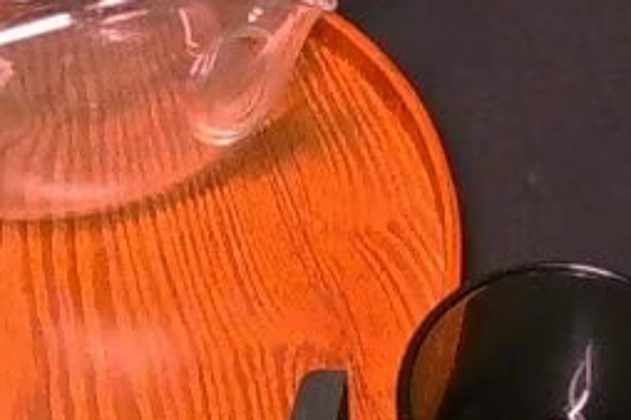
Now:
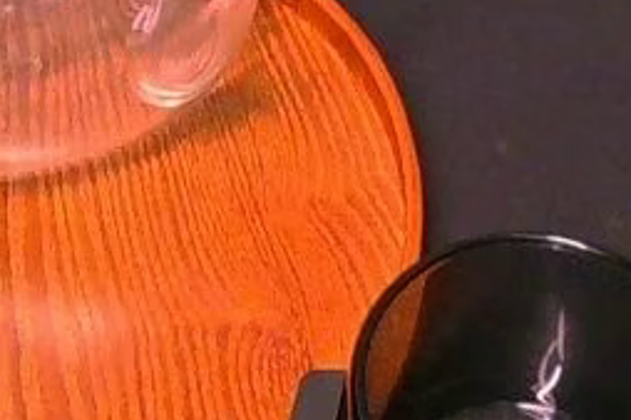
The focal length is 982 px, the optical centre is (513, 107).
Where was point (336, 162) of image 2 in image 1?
[378, 194]
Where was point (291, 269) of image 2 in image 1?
[340, 295]
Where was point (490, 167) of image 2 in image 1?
[522, 196]
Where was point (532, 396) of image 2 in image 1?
[564, 416]
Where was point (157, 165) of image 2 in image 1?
[211, 199]
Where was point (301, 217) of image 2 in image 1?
[347, 246]
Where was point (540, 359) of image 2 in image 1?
[569, 381]
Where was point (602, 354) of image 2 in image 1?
[626, 374]
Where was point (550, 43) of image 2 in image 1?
[575, 77]
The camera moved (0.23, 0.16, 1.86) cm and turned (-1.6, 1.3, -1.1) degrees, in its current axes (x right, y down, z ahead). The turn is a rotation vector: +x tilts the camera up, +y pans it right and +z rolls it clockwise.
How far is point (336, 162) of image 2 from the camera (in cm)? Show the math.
Match in image 1: (378, 194)
Lens distortion: small
With the camera's turn undone = (378, 194) rotated by (1.6, -1.3, 1.1) degrees = (354, 164)
Parallax in x = 354 − 336 = 18 px
Pixels from centre = 354 − 513 = -159 px
Depth = (focal length × move right − pixels from centre × move ahead) / parallax = (982 × 0.23 − (-159) × 1.86) / 18 = (225.86 − (-295.74)) / 18 = 521.6 / 18 = 29.0 cm
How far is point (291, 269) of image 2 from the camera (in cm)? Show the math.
Match in image 1: (340, 295)
Lens distortion: small
With the camera's turn undone = (340, 295) rotated by (1.6, -1.3, 1.1) degrees = (315, 264)
Parallax in x = 315 − 291 = 24 px
Pixels from centre = 315 − 513 = -198 px
Depth = (focal length × move right − pixels from centre × move ahead) / parallax = (982 × 0.23 − (-198) × 1.86) / 24 = (225.86 − (-368.28)) / 24 = 594.14 / 24 = 24.8 cm
